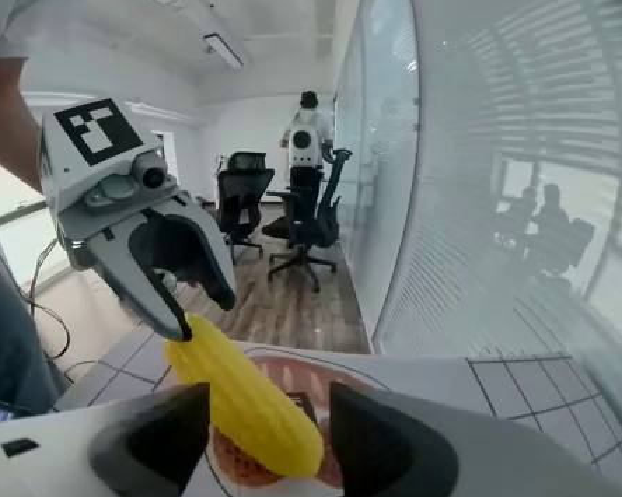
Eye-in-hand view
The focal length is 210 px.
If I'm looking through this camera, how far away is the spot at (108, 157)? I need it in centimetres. 9.9cm
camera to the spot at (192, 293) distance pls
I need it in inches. 56.5in
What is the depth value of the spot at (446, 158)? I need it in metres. 0.614m
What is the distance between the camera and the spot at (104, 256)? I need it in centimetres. 9.6cm
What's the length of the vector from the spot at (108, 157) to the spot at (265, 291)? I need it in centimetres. 151.6cm
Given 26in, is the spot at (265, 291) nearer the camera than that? nope
